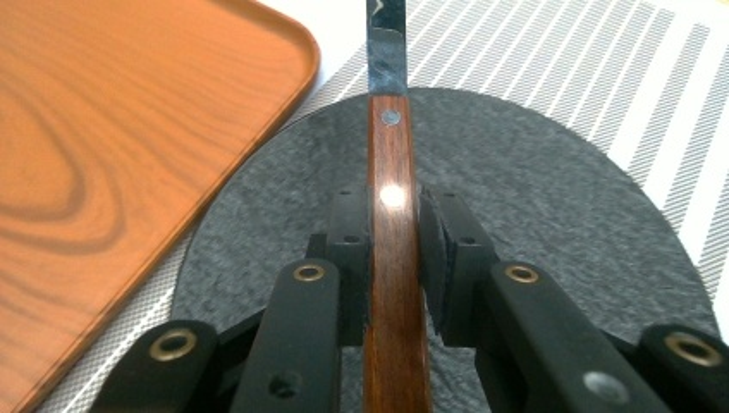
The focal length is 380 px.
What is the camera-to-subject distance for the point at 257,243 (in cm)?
15.7

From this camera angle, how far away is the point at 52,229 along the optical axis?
6.74 inches

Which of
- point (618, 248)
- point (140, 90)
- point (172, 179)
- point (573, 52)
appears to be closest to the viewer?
point (618, 248)

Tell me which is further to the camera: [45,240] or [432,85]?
[432,85]

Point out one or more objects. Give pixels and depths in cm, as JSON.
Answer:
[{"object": "wooden handle", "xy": [392, 162], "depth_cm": 10.0}]

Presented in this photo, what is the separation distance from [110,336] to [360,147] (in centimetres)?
13.6

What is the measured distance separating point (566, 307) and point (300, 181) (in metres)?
0.13

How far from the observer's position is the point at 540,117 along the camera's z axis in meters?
0.18

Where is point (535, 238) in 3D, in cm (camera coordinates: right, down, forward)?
(7.7, 1.4, 16.8)

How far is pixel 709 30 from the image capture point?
0.24m

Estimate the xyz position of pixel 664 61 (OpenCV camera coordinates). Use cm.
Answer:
(18.4, -8.9, 22.7)

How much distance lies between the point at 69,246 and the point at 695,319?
0.27m

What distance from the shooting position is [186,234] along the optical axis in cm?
17.2

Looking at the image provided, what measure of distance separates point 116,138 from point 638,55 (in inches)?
11.99

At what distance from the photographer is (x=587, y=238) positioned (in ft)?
0.54

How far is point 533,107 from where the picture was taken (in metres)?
0.21

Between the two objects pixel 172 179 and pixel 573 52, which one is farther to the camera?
pixel 573 52

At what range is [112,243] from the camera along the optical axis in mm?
170
